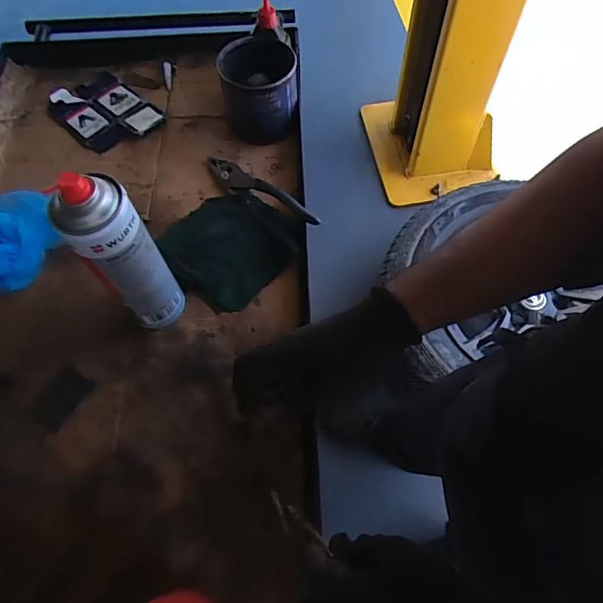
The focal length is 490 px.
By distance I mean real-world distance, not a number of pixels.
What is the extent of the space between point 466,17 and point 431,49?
0.38 meters

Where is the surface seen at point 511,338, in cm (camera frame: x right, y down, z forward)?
(25.3, 4.4, 58.5)

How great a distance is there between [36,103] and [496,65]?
3.982 ft

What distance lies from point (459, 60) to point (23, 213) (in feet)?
3.88

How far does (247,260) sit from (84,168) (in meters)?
0.30

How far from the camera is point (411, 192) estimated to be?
5.495 ft

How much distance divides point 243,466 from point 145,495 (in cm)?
10.0

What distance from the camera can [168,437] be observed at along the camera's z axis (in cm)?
50.2

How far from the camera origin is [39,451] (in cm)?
50.3

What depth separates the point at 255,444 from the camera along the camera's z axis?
19.48 inches

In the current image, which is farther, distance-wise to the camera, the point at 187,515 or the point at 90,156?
the point at 90,156

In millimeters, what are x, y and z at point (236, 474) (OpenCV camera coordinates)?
(-65, 173, 484)

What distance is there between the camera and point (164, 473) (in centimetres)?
48.8

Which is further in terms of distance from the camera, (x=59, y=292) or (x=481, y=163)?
(x=481, y=163)

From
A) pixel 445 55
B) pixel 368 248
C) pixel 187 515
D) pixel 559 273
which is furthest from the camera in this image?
pixel 368 248

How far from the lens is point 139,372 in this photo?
1.762 ft

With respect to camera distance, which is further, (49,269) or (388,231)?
(388,231)

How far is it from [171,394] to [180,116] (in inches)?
16.49

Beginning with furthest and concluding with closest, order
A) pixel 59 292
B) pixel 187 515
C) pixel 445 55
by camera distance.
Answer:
pixel 445 55, pixel 59 292, pixel 187 515

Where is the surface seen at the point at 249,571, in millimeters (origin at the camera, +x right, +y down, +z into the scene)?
(-47, 244, 439)

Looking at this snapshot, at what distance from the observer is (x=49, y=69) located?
761 mm

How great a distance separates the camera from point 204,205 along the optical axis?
634 mm

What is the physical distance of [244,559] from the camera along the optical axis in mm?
445
